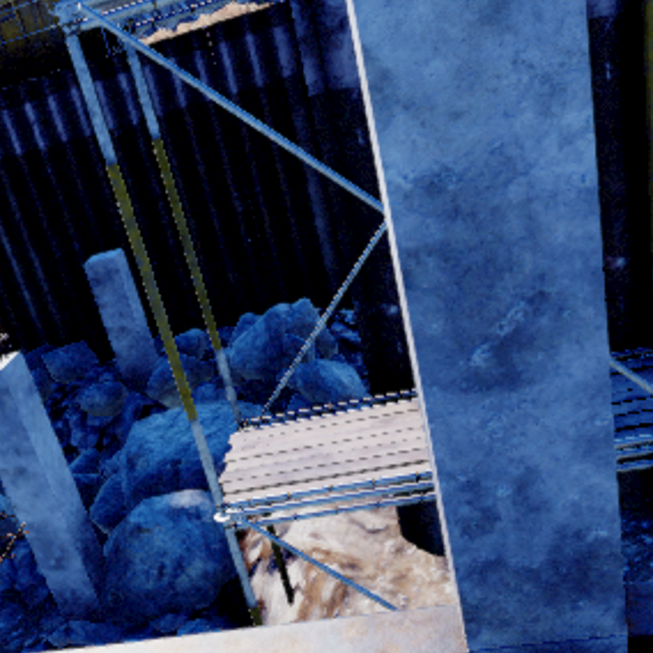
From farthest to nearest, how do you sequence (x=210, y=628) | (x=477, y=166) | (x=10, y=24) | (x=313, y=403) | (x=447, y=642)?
(x=10, y=24), (x=313, y=403), (x=210, y=628), (x=447, y=642), (x=477, y=166)

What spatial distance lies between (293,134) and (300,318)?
414 cm

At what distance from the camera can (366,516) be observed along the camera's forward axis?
887cm

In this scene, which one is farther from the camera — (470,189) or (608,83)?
(608,83)

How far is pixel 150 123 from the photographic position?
645cm

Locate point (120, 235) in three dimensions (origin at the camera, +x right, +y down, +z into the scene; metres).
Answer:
(-4.34, -1.85, 15.07)

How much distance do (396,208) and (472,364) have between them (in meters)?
0.60

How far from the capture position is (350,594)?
7564 mm

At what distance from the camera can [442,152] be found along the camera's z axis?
7.73 ft

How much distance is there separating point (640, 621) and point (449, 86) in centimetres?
237

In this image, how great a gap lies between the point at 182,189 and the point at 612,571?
42.9ft

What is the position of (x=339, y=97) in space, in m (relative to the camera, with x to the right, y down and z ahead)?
(0.06, -1.94, 6.64)

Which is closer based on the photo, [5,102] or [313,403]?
[313,403]

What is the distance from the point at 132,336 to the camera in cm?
1323

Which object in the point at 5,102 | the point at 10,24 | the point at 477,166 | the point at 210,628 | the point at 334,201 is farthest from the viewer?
the point at 10,24

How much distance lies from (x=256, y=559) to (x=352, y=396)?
312 centimetres

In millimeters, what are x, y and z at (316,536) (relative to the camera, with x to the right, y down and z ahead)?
(-154, 2486, 8493)

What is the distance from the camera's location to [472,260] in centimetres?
247

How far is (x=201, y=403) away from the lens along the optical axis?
452 inches

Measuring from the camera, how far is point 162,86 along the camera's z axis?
46.6ft

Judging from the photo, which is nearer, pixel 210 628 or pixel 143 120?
pixel 210 628

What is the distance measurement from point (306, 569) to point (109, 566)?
2861 mm

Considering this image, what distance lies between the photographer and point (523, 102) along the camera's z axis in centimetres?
231
